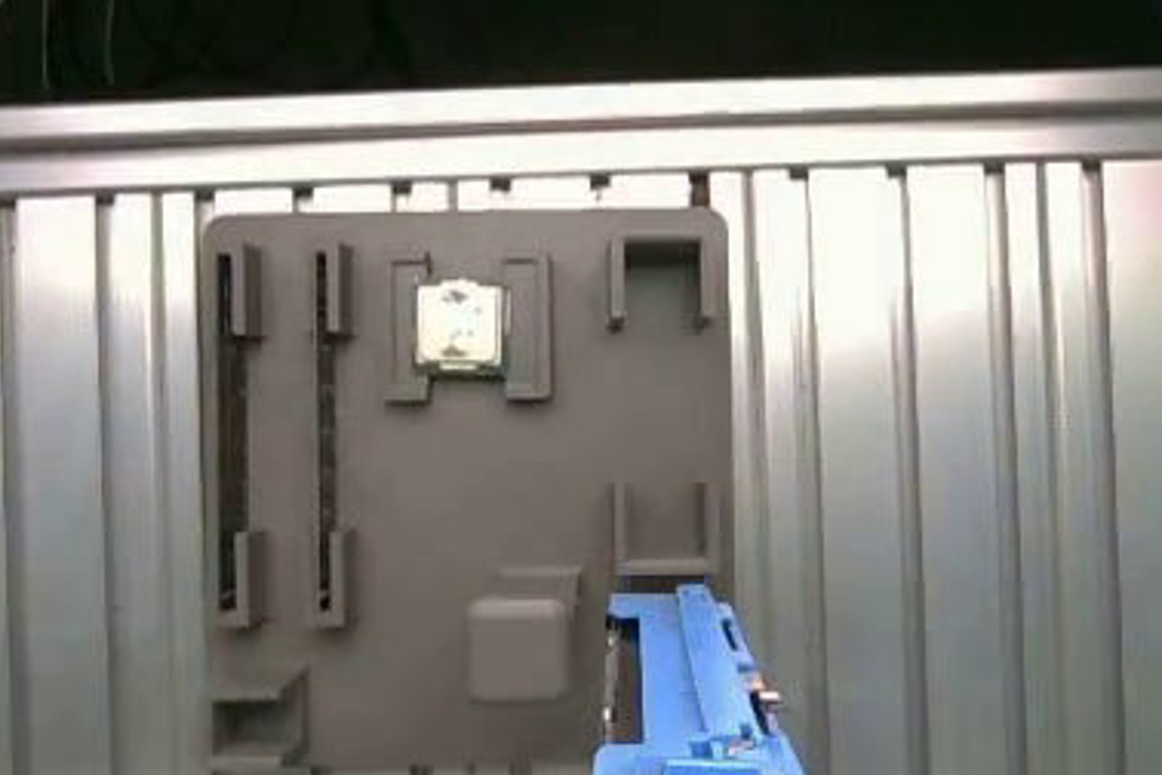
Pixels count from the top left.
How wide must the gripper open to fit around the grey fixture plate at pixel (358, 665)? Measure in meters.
around 0.203 meters

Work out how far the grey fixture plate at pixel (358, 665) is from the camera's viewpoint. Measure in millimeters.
around 477 millimeters

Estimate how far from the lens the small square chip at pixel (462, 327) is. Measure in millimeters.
around 468 millimeters

